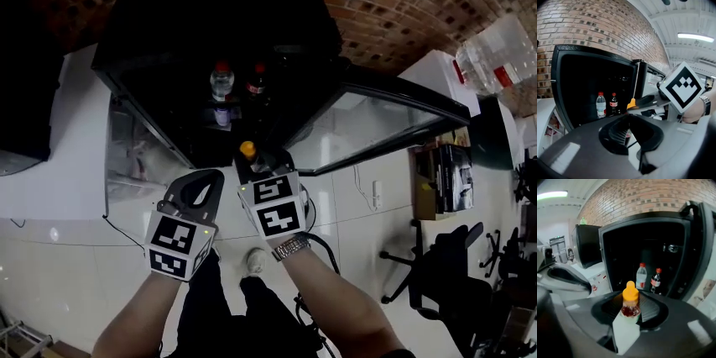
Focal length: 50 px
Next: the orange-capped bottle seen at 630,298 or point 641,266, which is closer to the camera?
orange-capped bottle seen at 630,298
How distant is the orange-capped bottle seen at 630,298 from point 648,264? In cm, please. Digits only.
42.6
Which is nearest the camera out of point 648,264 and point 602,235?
point 602,235
